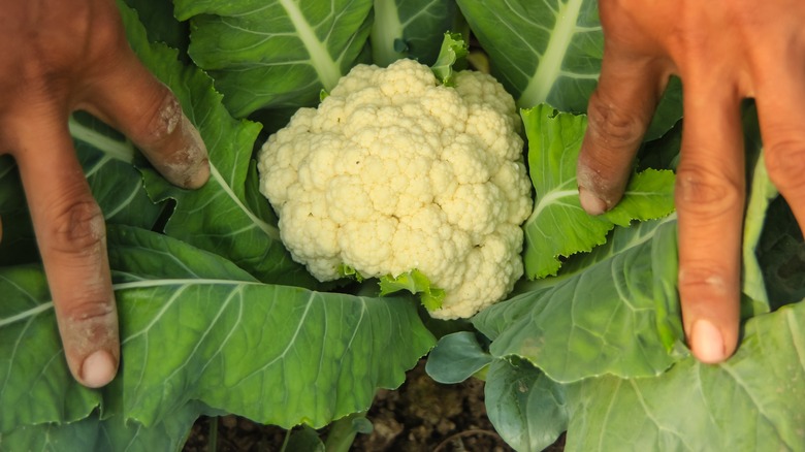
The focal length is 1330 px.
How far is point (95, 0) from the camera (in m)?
0.378
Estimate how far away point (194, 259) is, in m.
0.402
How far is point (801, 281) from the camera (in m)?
0.373
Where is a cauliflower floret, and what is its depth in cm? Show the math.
Position in the image: (405, 182)
Edges: (264, 144), (526, 215)
Apparent size = √((526 - 264)² + (215 - 144)²) = 271 px
Physical size ≈ 9.0 cm
Distance = focal length · physical size / apparent size = 1330 · 9.0 / 271 = 44.2 cm
